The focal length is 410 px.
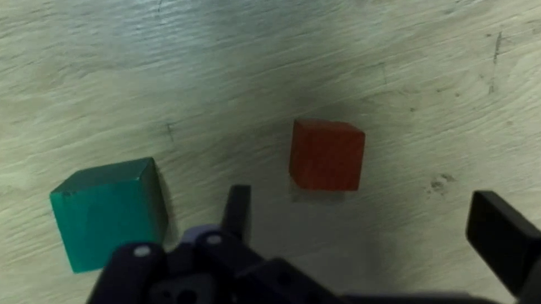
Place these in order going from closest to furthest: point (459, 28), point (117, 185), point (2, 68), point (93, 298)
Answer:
point (93, 298), point (117, 185), point (2, 68), point (459, 28)

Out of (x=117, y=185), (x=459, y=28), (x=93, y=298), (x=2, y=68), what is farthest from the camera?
(x=459, y=28)

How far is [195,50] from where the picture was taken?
263 millimetres

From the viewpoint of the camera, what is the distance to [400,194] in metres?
0.300

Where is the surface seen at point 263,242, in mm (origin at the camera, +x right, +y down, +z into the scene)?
(-5, 66, 293)

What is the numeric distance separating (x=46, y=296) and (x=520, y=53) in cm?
37.4

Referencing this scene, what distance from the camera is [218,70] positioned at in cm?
26.7

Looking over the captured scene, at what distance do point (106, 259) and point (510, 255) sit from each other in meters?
0.201

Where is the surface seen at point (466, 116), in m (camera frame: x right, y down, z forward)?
(0.142, -0.026, 0.295)

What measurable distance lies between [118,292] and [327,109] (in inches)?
8.29

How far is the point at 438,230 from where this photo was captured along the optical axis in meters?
0.309

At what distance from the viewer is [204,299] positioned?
0.382 feet

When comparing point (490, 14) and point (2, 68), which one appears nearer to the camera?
point (2, 68)

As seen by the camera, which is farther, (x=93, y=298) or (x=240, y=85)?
(x=240, y=85)

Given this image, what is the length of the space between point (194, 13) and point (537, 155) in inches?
10.67

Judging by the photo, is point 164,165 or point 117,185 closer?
point 117,185

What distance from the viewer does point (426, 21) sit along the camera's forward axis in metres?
0.278

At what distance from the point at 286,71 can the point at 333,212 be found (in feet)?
0.349

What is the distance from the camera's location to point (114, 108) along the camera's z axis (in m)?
0.263

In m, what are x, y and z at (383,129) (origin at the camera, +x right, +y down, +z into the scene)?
(0.080, -0.016, 0.289)

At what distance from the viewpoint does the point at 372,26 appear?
27.4cm

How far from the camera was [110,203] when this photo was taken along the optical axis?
226 millimetres
